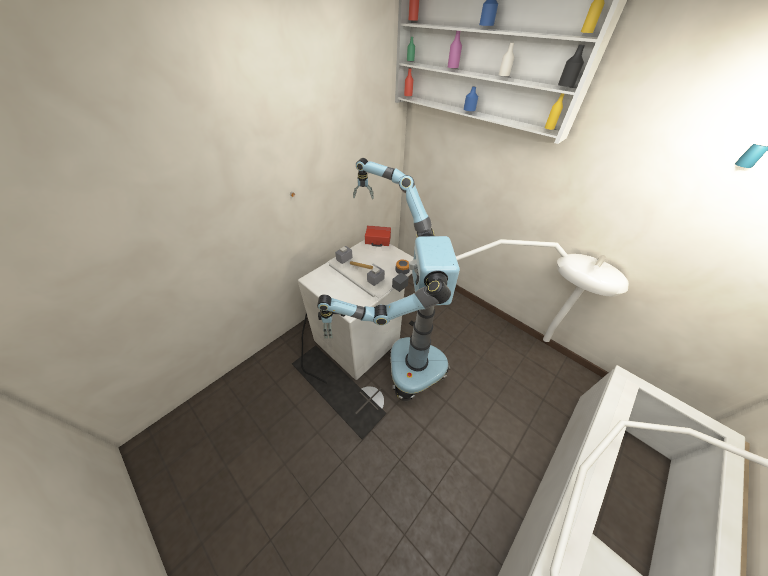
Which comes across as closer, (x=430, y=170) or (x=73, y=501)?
(x=73, y=501)

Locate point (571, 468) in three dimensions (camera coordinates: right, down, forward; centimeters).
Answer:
(110.2, 106.1, 168.0)

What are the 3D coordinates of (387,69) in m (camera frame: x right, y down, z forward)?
(0.027, -1.709, 2.234)

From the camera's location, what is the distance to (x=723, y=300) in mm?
1779

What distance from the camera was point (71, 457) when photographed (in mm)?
1633

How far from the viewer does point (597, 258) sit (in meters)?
2.076

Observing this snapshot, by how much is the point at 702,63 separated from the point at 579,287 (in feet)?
4.434

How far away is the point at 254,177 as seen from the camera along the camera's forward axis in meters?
1.893

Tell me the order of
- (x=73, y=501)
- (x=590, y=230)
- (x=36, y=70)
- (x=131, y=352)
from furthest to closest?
(x=590, y=230)
(x=131, y=352)
(x=73, y=501)
(x=36, y=70)

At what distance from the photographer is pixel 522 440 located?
223.7cm

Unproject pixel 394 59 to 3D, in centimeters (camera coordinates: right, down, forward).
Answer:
(8.2, -178.8, 223.6)

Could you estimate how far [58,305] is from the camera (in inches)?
58.23

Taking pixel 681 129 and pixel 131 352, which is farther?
pixel 131 352

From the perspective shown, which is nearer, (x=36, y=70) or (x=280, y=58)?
(x=36, y=70)

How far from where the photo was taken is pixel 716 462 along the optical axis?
5.779ft

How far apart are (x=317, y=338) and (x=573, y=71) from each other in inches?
103.73

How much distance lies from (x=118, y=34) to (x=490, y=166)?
229.3 centimetres

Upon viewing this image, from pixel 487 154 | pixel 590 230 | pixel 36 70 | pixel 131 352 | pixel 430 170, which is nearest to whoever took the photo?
pixel 36 70

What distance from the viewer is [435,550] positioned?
178.3 centimetres

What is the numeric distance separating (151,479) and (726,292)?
13.050ft

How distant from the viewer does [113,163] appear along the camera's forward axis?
1.365 m

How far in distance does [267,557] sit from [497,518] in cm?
147.9

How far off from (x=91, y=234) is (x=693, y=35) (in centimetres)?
308.7
